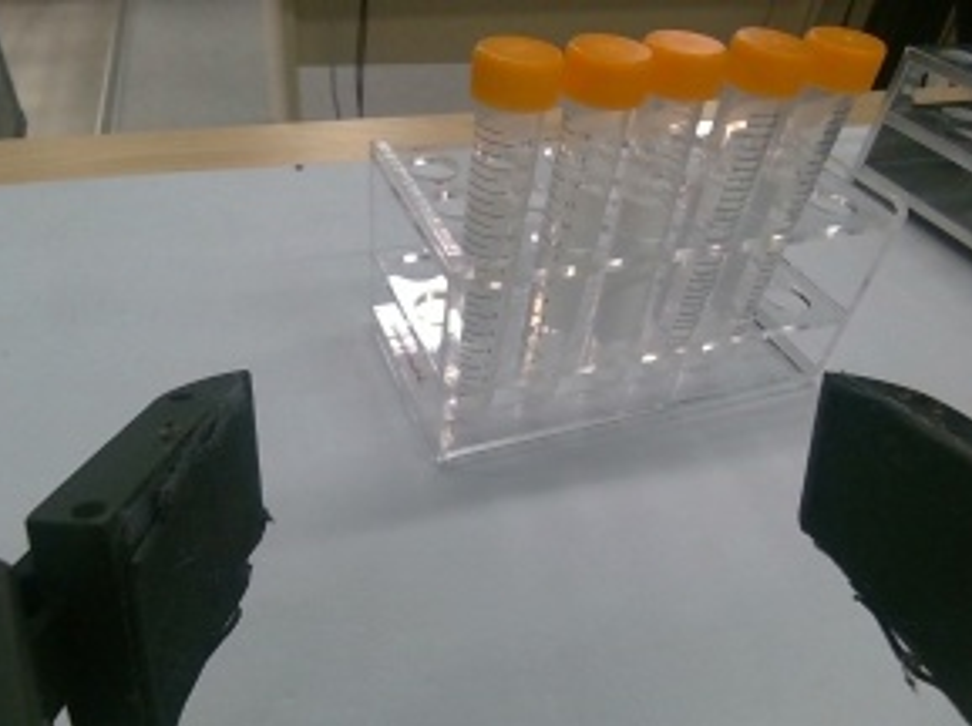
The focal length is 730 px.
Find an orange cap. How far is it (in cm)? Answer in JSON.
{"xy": [512, 58], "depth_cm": 16.0}
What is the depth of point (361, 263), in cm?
31.5
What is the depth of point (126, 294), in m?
0.29
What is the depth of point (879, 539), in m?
0.08
